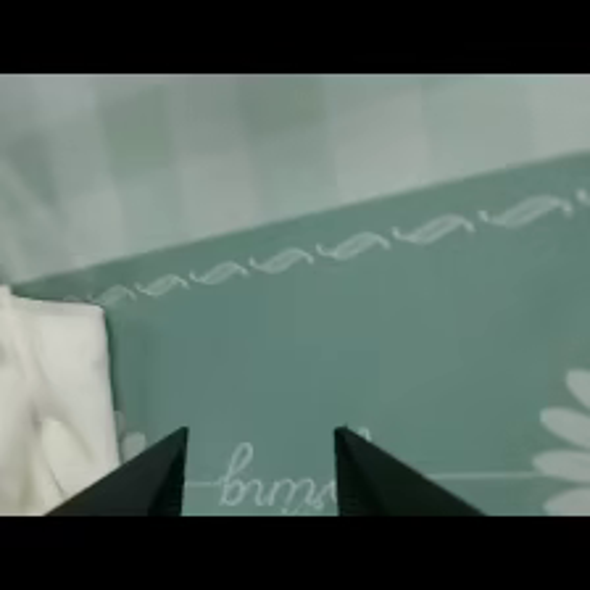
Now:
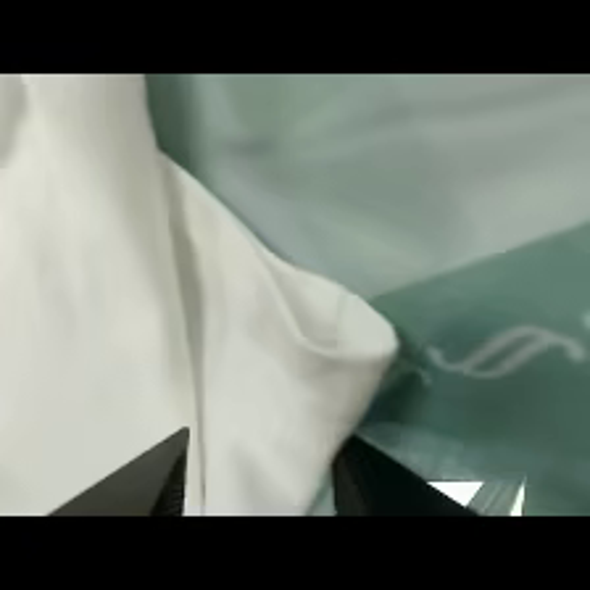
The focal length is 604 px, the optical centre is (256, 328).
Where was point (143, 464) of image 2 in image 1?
on the gripper
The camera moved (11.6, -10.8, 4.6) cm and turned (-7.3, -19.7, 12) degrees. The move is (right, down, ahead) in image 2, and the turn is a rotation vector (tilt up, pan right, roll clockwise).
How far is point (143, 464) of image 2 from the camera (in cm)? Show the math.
In image 1: it moves with the camera, so can't triangulate
Estimated depth ~ 15.9 cm
